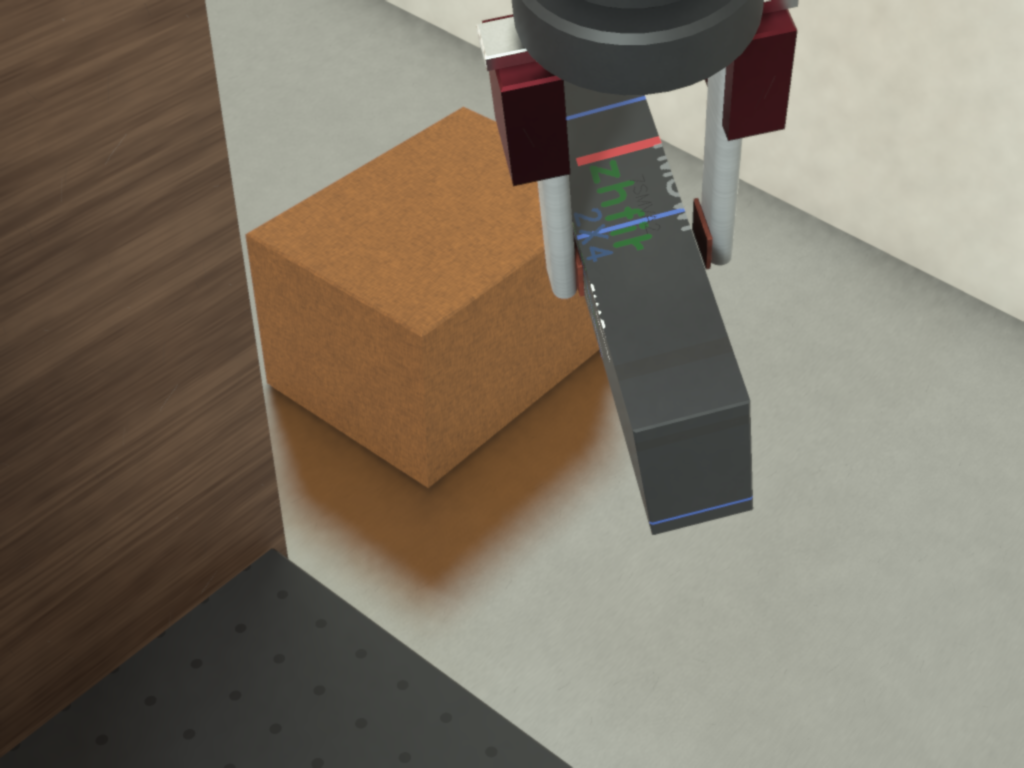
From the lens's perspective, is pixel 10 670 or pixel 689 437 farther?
pixel 10 670

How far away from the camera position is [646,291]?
1.580 ft

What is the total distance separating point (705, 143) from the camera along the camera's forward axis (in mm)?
480

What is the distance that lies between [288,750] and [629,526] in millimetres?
1428

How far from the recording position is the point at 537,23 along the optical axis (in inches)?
15.20

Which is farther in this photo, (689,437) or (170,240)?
(170,240)

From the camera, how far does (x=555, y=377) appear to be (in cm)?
238.3

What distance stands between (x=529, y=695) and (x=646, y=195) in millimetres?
1503

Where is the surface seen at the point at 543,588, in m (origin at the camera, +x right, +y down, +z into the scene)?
(0.048, 0.312, 2.060)

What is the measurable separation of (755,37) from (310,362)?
188.2 cm

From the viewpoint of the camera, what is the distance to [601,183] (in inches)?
20.06

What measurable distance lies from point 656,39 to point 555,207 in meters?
0.104

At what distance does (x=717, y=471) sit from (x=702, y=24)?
0.177 meters

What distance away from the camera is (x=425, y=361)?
6.646 ft

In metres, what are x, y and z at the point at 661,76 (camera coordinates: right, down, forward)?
(0.043, -0.088, 0.385)

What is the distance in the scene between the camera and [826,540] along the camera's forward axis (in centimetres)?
214.0

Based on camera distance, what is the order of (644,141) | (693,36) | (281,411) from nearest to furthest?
(693,36) < (644,141) < (281,411)

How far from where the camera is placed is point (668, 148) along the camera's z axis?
9.781 ft

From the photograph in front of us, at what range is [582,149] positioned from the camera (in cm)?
51.9

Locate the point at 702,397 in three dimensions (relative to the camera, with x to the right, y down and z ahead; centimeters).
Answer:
(6.4, 0.5, 45.6)

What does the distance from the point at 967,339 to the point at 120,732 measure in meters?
2.063

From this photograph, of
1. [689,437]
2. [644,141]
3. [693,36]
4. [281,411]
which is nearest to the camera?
[693,36]
